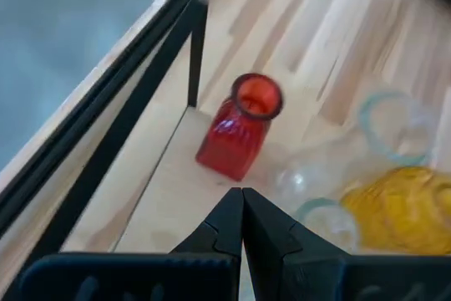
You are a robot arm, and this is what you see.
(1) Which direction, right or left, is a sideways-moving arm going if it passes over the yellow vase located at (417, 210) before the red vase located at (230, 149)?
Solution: Left
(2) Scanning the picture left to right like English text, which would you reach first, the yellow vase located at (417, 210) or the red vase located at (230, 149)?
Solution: The red vase
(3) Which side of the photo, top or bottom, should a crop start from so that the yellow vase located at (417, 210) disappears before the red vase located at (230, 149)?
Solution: Bottom
